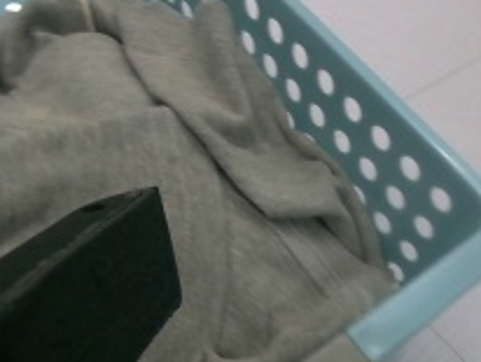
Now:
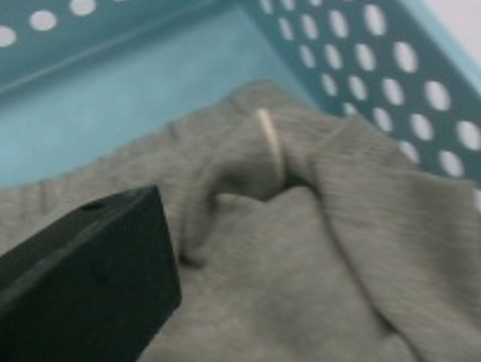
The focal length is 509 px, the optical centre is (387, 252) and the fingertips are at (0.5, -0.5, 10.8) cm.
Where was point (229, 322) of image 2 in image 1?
[32, 111]
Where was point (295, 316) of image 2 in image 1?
[82, 91]
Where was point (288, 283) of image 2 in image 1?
[80, 74]
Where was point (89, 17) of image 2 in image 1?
out of view
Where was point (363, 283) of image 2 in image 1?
[143, 79]
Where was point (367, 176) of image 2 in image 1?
[158, 23]
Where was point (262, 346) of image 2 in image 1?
[55, 118]
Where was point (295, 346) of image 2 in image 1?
[79, 111]
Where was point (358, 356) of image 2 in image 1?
[128, 109]
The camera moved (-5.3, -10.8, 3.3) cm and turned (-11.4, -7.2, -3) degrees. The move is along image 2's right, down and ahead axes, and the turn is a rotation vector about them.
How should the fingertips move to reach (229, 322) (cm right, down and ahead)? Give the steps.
Match in image 1: (32, 111)
Lens distortion: small
With the camera's turn undone = (32, 111) rotated by (11.4, 7.2, 3) degrees = (107, -7)
Shift in y = -7 - 322 = -329 px
Pixels from centre = -7 - 252 = -259 px
Depth = (focal length * move down - pixels from centre * move ahead) / shift = (509 * (-10.8) - (-259) * 3.3) / (-329) = (-5497.2 - (-854.7)) / (-329) = -4642.5 / (-329) = 14.1 cm
Right of the camera = (x - centre x) * depth / focal length = (229 - 387) * 14.1 / 509 = -4.4 cm
Down from the camera = (y - centre y) * depth / focal length = (322 - 252) * 14.1 / 509 = 1.9 cm
From the fingertips = (right, down, depth) - fingertips = (-4.4, 1.9, 14.1) - (0.5, -0.5, 10.8) = (-4.9, 2.4, 3.3) cm
Between the fingers? no
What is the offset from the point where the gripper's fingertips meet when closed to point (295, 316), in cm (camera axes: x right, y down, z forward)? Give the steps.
Match in image 1: (82, 91)
Lens distortion: small
With the camera's turn undone = (82, 91) rotated by (11.4, 7.2, 3) degrees = (153, -29)
Shift in y = -29 - 316 = -345 px
Pixels from centre = -29 - 252 = -281 px
Depth = (focal length * move down - pixels from centre * move ahead) / shift = (509 * (-10.8) - (-281) * 3.3) / (-345) = (-5497.2 - (-927.3)) / (-345) = -4569.9 / (-345) = 13.2 cm
Right of the camera = (x - centre x) * depth / focal length = (295 - 387) * 13.2 / 509 = -2.4 cm
Down from the camera = (y - centre y) * depth / focal length = (316 - 252) * 13.2 / 509 = 1.7 cm
From the fingertips = (right, down, depth) - fingertips = (-2.4, 1.7, 13.2) - (0.5, -0.5, 10.8) = (-2.9, 2.2, 2.4) cm
Between the fingers? no
